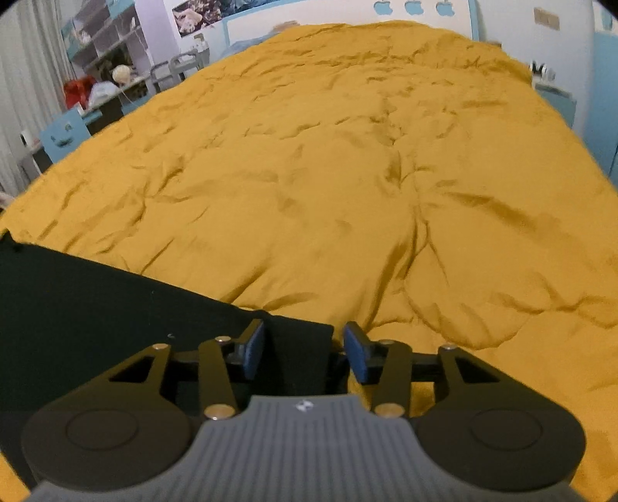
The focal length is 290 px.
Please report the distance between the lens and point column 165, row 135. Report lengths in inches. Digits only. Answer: 25.8
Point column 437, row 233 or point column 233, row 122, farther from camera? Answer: point column 233, row 122
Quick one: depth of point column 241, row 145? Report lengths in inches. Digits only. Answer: 16.6
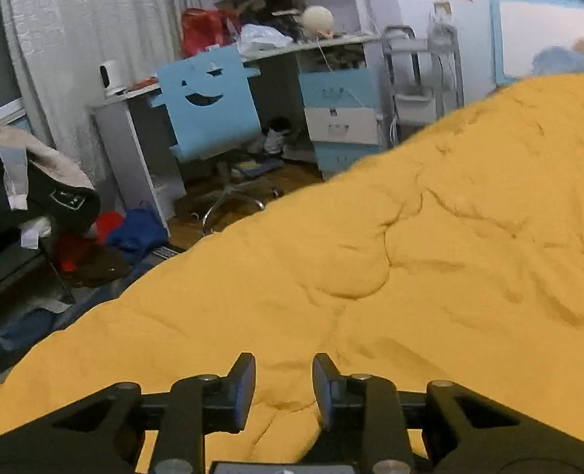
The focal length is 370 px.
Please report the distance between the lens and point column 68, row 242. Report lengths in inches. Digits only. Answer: 71.7
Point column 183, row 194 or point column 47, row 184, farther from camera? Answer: point column 183, row 194
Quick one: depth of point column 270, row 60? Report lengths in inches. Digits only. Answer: 78.0
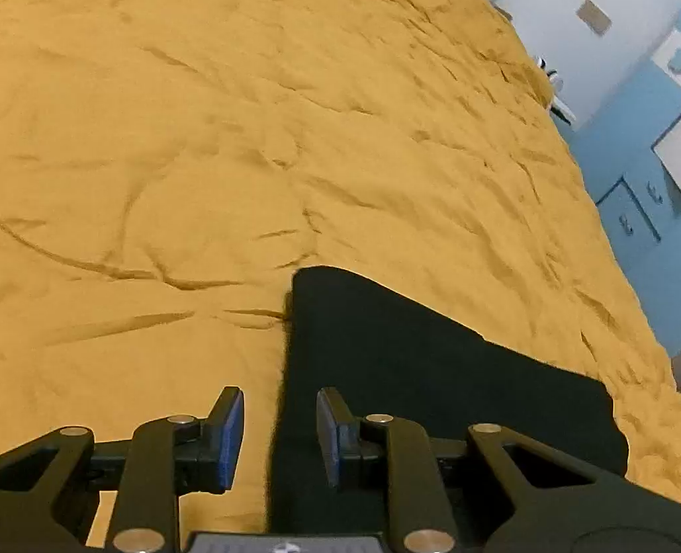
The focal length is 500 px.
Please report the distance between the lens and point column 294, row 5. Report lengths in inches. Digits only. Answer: 30.4
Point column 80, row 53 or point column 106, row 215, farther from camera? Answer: point column 80, row 53
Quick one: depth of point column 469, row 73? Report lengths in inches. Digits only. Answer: 40.2
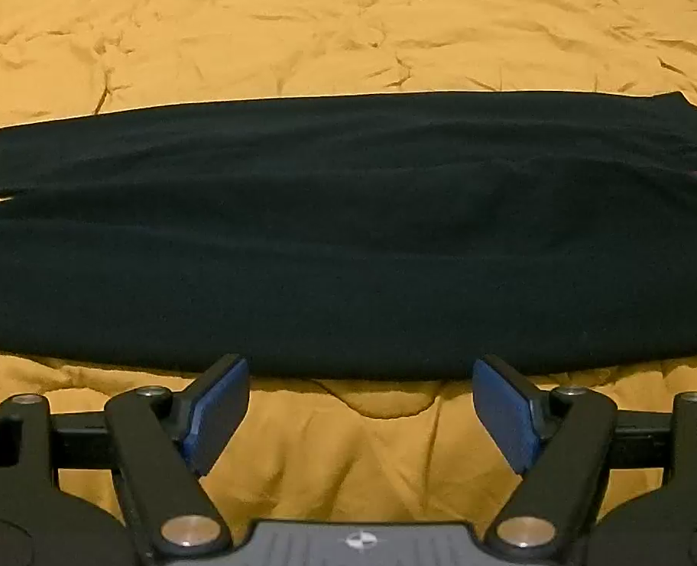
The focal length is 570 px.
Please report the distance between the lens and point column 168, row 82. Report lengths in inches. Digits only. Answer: 24.5
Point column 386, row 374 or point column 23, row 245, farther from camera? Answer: point column 23, row 245
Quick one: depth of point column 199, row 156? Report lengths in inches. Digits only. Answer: 18.8
